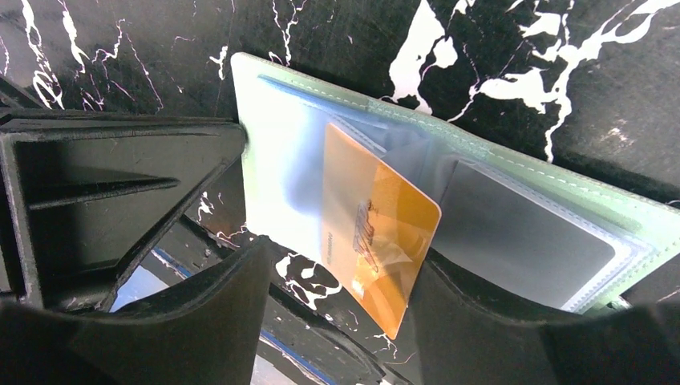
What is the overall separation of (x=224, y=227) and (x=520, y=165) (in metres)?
0.18

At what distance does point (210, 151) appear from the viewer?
14.3 cm

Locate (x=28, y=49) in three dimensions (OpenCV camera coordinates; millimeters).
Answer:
(-191, -90, 211)

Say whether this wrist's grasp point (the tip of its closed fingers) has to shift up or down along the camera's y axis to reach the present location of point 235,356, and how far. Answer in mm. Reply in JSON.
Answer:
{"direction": "down", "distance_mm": 28}

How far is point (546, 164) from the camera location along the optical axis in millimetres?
107

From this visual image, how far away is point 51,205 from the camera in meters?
0.11

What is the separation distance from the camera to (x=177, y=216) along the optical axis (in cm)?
14.2

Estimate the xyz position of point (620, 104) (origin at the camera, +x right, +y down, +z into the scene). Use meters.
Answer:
(0.073, -0.024, 0.090)

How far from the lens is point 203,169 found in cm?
14.3

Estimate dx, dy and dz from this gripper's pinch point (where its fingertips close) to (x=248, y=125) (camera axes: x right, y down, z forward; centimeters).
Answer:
(-3.9, -5.0, 0.5)

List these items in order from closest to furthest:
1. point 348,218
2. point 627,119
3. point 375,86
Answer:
1. point 627,119
2. point 375,86
3. point 348,218

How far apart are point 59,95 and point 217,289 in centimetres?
22.7

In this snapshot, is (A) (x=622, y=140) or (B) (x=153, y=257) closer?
(A) (x=622, y=140)

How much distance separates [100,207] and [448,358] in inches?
4.80

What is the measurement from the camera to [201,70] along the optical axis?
6.03 inches

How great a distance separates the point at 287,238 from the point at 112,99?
13.1cm

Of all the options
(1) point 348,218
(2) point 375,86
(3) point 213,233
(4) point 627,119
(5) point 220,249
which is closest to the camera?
(4) point 627,119

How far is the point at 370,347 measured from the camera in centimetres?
23.4

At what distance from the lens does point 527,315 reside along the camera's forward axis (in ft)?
0.21

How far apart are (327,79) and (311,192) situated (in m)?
0.05

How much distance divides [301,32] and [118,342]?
107mm

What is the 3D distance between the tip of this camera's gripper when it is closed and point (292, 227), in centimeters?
4.1

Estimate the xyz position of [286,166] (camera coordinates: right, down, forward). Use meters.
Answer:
(-0.024, -0.013, 0.156)

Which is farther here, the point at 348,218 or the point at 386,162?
the point at 348,218

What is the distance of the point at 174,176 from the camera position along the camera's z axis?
5.36 inches

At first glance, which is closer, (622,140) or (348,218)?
(622,140)

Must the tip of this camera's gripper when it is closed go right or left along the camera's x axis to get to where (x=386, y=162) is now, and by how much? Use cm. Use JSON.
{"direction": "right", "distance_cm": 1.8}
